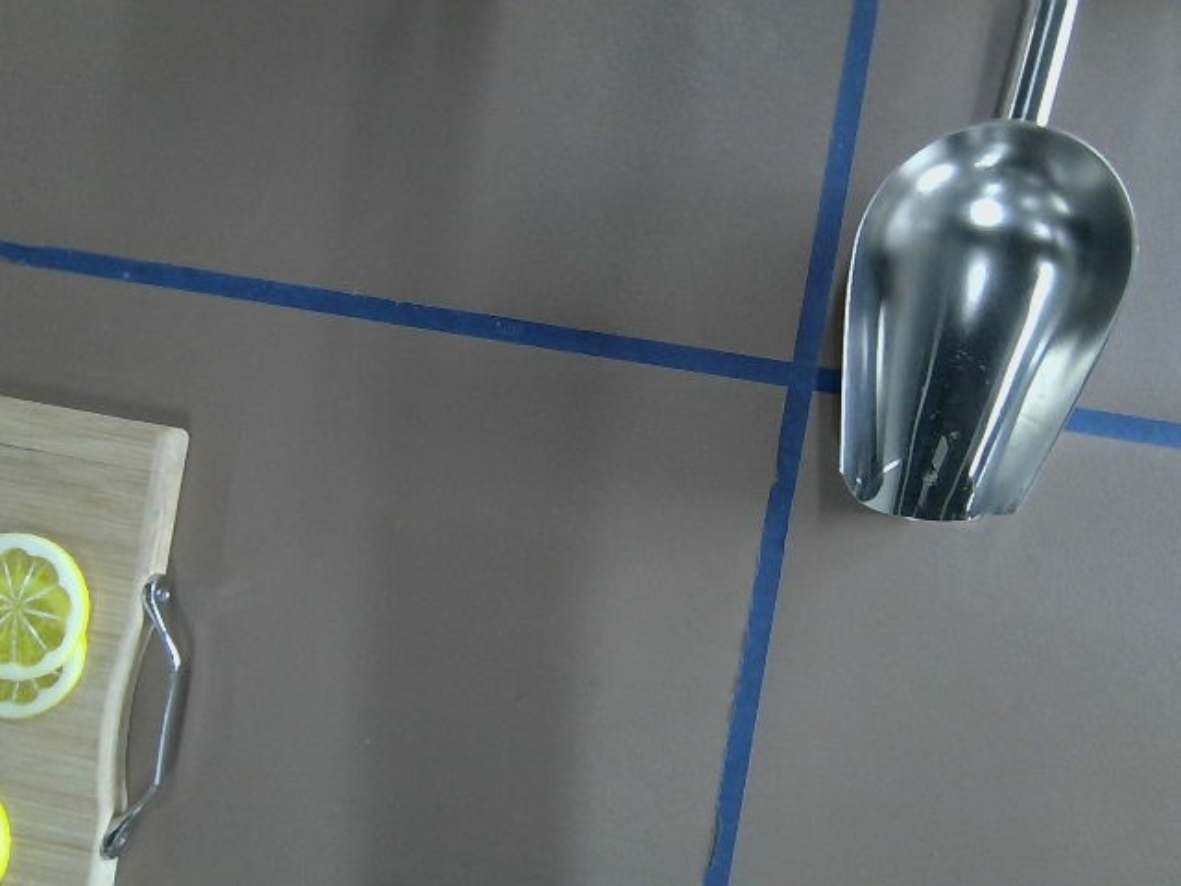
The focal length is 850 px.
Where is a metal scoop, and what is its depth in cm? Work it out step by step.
Location: (993, 248)
Opposite edges: (864, 217), (1118, 302)
Span in the image = sqrt((1118 - 864)**2 + (302 - 217)**2) = 268 px
Physical span ~ 9.5 cm
Distance from the camera = focal length * physical span / span in the image = 850 * 9.5 / 268 = 30.1 cm
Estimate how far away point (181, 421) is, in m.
0.361
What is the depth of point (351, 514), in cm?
35.6
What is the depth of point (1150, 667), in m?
0.335
